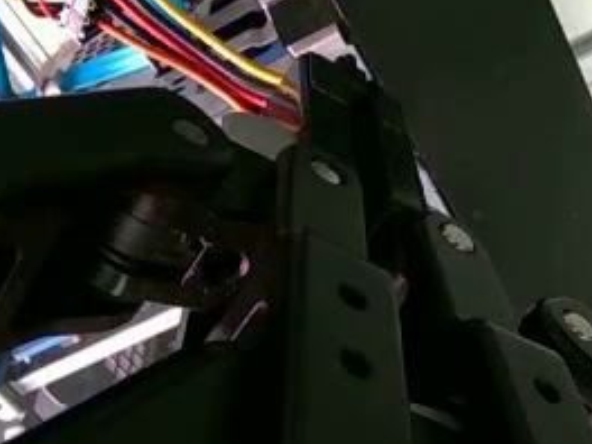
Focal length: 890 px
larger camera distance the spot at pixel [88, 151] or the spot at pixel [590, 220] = spot at pixel [590, 220]
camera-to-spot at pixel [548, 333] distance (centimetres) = 11.6
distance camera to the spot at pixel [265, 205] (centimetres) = 11.9
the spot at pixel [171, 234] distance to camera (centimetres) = 11.2
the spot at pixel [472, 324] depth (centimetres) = 10.3
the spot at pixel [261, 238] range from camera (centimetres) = 11.0
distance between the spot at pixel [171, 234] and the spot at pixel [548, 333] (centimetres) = 5.0
